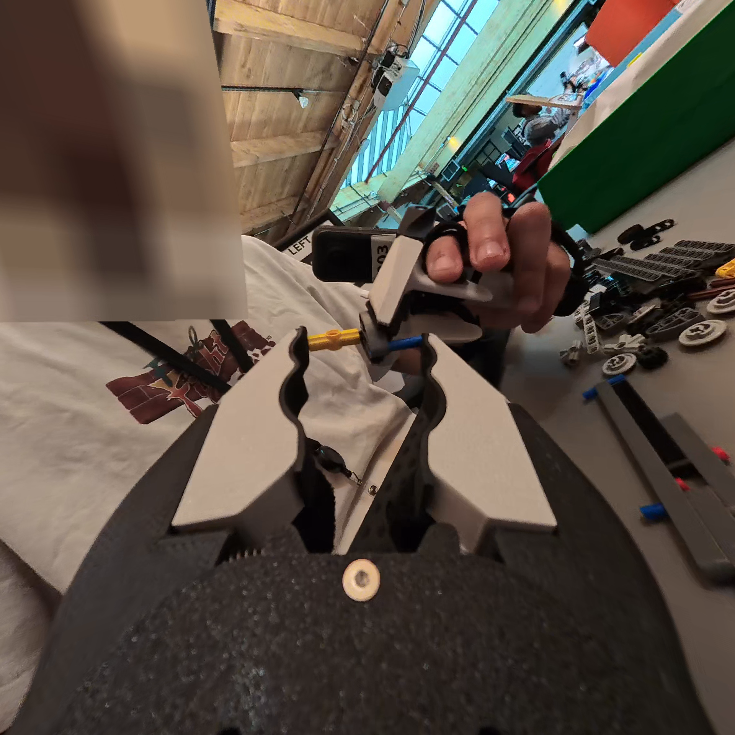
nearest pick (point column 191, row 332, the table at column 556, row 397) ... the table at column 556, row 397
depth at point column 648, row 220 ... 318 mm
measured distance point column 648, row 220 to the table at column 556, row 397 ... 249 mm
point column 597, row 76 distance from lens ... 2620 mm
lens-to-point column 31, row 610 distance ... 217 mm
